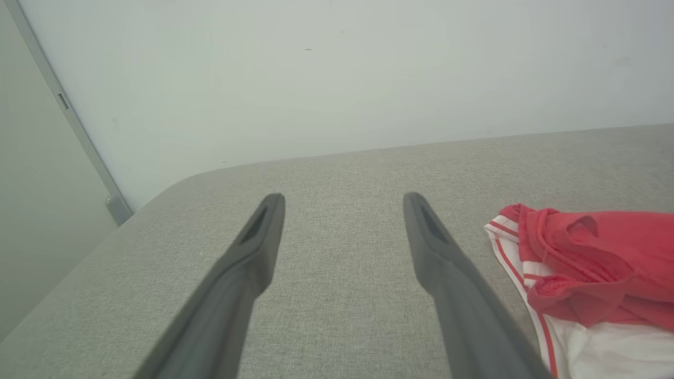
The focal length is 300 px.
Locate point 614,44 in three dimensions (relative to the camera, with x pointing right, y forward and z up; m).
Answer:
(0.564, 0.544, 0.295)

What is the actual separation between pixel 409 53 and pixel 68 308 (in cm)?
65.5

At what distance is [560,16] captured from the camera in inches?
21.04

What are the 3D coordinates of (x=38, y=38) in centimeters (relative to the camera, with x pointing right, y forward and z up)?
(-68.9, 68.1, 34.7)

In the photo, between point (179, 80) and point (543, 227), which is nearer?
point (543, 227)

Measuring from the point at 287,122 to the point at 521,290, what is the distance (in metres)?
0.60

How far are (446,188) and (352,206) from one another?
4.48 inches

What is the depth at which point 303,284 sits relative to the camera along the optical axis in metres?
0.27

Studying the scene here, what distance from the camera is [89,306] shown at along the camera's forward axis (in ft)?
1.02

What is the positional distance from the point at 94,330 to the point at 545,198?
45.9 cm

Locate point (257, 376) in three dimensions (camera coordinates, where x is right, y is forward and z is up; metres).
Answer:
(-0.055, 0.214, -0.131)

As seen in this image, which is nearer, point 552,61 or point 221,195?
point 221,195

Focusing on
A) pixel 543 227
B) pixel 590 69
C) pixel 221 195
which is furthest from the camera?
pixel 590 69

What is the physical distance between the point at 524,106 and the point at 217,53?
0.68 metres

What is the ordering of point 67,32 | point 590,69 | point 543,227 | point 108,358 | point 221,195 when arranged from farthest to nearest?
point 67,32 > point 590,69 > point 221,195 > point 108,358 > point 543,227

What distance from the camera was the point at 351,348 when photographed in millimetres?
217

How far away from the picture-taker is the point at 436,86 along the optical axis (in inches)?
24.77

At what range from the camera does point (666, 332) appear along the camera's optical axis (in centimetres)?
16.7

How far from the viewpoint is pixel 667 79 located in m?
0.56

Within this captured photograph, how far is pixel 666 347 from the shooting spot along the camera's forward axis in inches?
6.54

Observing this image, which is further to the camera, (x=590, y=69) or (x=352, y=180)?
(x=590, y=69)

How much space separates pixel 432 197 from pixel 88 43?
2.699 ft

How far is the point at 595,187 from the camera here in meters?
0.30
